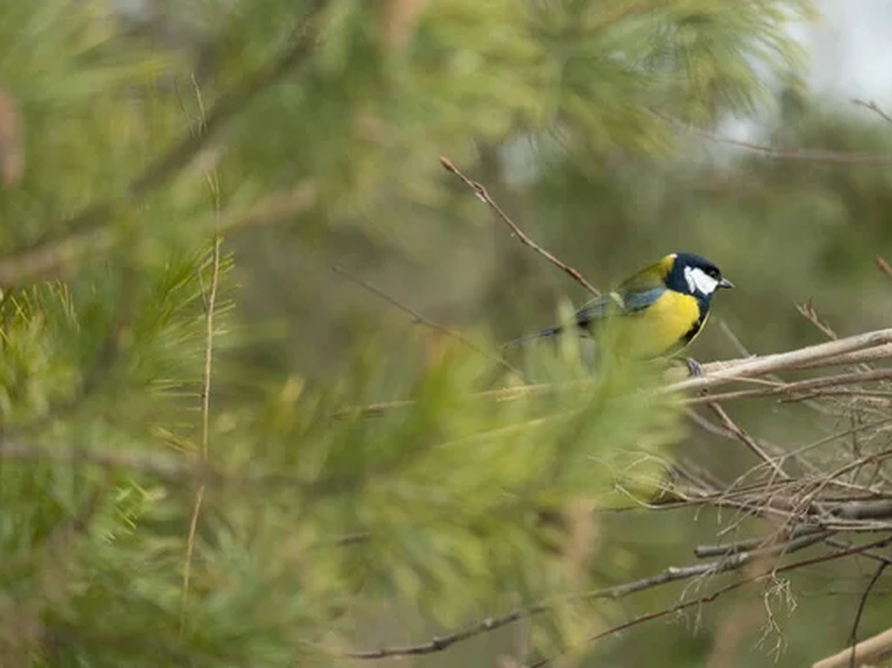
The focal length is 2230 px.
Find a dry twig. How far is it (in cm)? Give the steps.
Pixel: (516, 229)
Endpoints: (438, 159), (599, 296)
Size in pixels = √((599 - 438)² + (296 - 159)²) = 211 px
Actual size ≈ 11.7 cm
Depth = focal length × actual size / size in pixels = 2230 × 11.7 / 211 = 123.7 cm
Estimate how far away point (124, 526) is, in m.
0.966
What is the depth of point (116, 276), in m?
0.857
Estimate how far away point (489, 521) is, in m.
0.829
